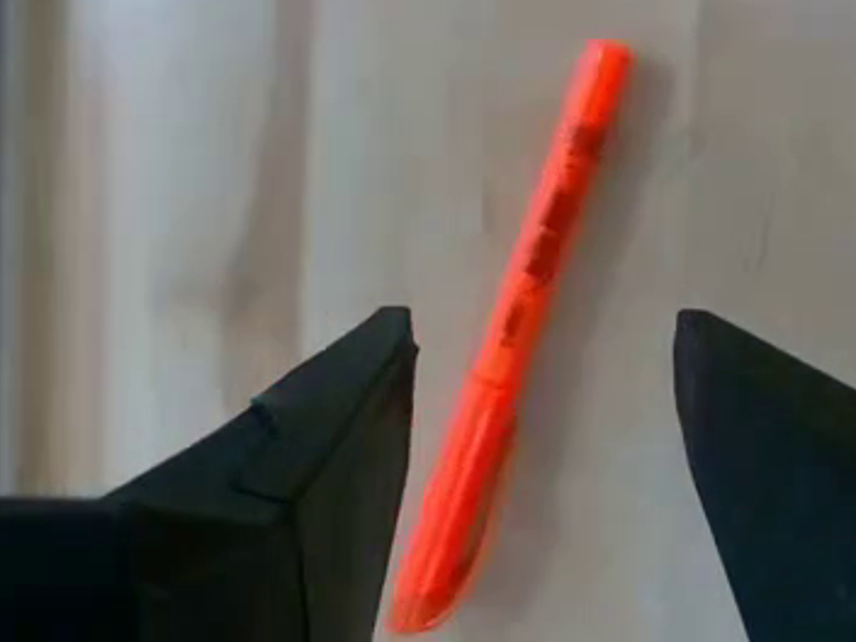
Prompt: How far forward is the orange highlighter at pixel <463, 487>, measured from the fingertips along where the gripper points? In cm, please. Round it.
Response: roughly 4 centimetres

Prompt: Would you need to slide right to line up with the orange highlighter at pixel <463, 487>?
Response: no

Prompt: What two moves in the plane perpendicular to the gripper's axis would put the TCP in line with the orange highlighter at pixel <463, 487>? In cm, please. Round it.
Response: left: 2 centimetres and down: 6 centimetres

